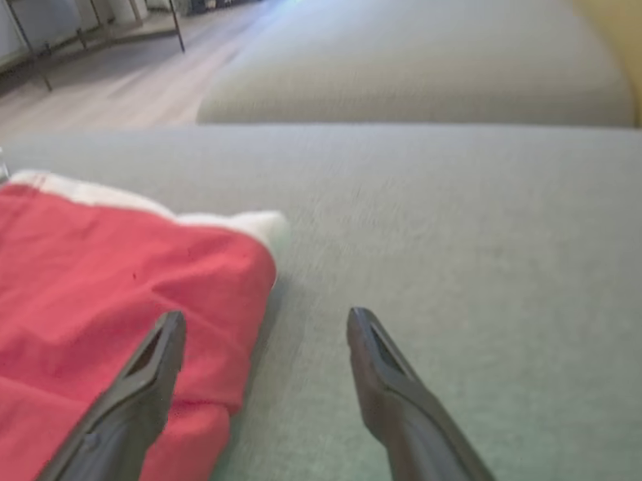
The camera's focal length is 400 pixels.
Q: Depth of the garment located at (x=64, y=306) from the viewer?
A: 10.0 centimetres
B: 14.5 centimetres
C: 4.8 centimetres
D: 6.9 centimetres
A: B
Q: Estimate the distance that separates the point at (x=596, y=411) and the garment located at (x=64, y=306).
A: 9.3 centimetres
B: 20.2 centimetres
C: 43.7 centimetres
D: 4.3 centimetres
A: B
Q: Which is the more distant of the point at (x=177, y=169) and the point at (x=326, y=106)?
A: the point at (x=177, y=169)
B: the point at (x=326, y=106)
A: B
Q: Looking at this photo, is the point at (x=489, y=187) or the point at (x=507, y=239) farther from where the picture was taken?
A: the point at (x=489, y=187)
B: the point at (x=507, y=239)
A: A
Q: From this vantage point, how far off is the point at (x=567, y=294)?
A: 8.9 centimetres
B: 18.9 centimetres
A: B
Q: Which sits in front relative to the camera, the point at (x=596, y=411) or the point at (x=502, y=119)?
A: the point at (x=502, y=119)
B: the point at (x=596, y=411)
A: B
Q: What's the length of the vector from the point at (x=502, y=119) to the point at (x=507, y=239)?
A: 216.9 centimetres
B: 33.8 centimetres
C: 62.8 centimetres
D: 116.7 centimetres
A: B
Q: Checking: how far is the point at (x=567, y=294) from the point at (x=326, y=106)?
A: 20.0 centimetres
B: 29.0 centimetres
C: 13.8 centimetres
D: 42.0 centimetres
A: D
